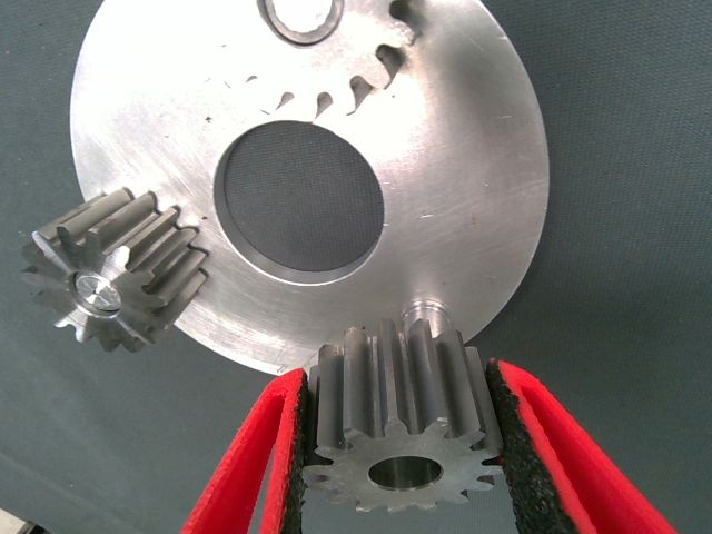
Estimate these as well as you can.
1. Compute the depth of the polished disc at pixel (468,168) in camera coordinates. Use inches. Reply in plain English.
Close to 4.3 in.
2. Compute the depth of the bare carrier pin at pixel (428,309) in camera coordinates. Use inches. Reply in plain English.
Close to 5.0 in.
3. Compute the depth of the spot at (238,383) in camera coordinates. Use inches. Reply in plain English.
Close to 6.6 in.
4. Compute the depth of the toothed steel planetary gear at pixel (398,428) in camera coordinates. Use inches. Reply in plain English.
Close to 3.0 in.
